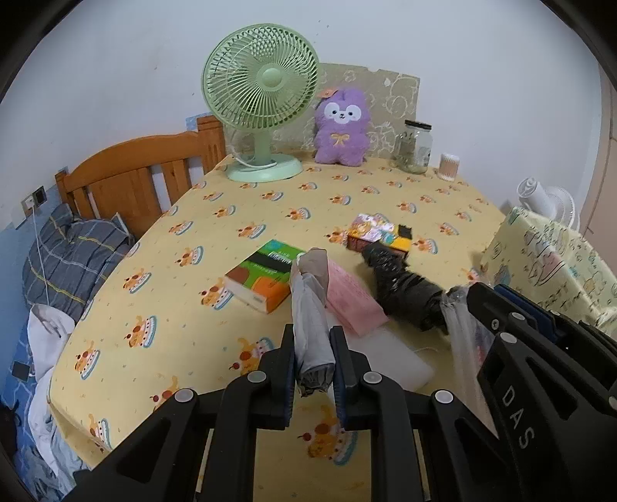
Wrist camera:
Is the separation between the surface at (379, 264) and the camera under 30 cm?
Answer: Yes.
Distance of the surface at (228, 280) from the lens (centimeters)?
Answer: ~21.0 cm.
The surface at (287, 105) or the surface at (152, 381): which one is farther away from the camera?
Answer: The surface at (287, 105).
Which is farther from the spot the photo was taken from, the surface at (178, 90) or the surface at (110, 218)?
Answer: The surface at (110, 218).
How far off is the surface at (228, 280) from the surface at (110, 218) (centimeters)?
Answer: ~95.6 cm.
